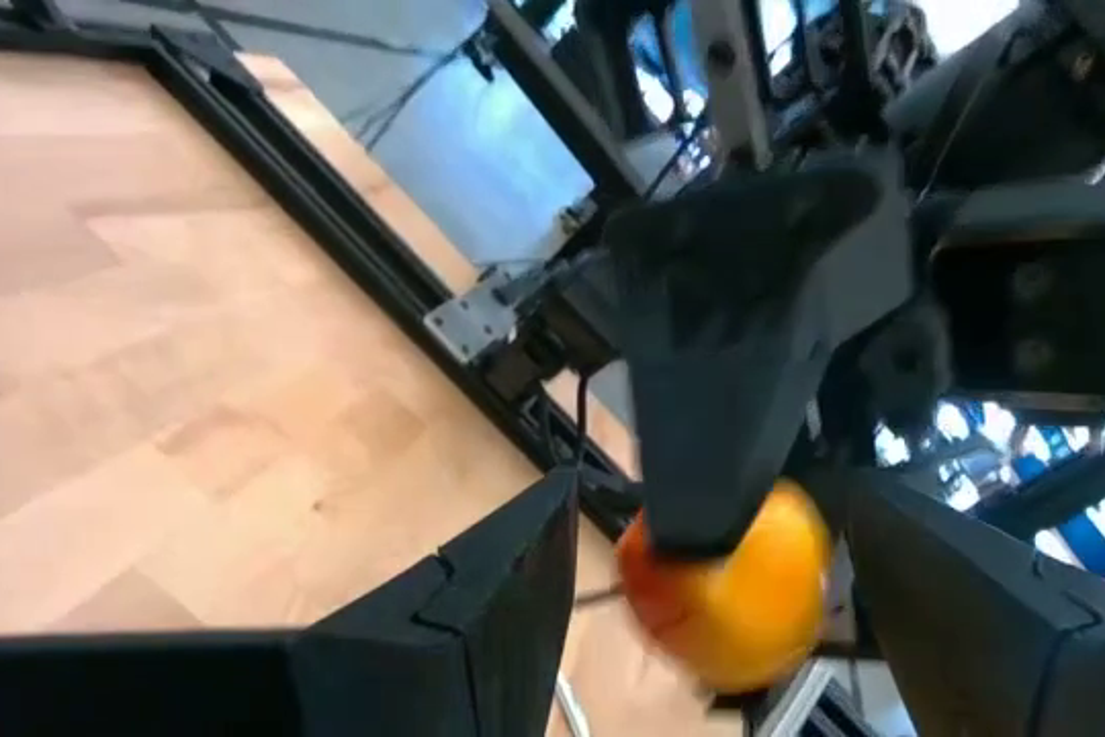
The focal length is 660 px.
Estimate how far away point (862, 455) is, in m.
0.162
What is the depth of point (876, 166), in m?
0.119
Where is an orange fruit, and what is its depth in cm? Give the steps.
Pixel: (727, 613)
Endpoints: (635, 617), (826, 570)
Size in the image = √((826 − 635)² + (617 − 570)²) = 197 px
Physical size ≈ 2.8 cm
Depth = focal length × physical size / size in the image = 660 × 2.8 / 197 = 9.4 cm
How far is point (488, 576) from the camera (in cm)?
6.9
